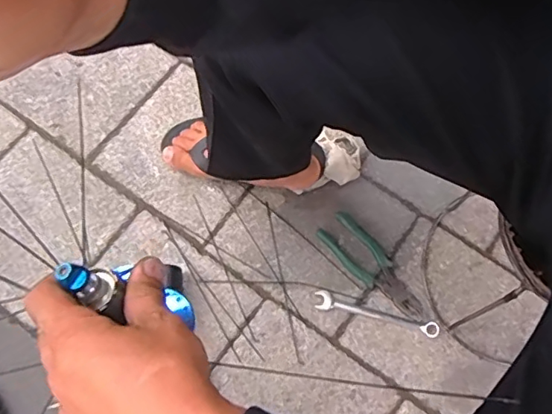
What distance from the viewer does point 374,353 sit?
2.569 ft

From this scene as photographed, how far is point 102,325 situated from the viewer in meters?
0.318

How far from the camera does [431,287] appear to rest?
0.808 meters

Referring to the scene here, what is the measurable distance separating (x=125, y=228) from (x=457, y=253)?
1.737ft

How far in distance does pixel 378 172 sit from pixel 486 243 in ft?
0.686

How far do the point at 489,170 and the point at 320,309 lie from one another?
16.06 inches

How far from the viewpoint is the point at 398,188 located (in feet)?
2.843

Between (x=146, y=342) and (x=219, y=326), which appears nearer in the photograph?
(x=146, y=342)

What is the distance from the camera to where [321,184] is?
865 mm

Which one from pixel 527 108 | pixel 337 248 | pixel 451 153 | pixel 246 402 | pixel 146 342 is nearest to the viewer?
pixel 146 342

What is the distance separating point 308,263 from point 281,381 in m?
0.181

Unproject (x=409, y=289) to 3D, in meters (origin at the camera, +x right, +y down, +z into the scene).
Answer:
(0.205, 0.127, 0.803)

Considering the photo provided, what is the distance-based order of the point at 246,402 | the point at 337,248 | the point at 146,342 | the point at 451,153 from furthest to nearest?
the point at 337,248 → the point at 246,402 → the point at 451,153 → the point at 146,342

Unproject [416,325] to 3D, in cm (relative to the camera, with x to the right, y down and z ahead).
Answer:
(21.1, 17.8, 78.6)

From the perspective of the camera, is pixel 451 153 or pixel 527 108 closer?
pixel 527 108

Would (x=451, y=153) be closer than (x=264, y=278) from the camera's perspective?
Yes

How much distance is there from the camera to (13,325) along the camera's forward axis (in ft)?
2.727

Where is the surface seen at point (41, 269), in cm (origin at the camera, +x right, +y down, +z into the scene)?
(-36.3, 9.7, 84.9)

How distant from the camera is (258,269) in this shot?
83.6 cm

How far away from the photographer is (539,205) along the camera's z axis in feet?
1.468

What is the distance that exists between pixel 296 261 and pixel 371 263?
0.389ft

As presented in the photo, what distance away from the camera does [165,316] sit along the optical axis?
34.8cm

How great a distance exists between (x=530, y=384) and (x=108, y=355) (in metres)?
0.287
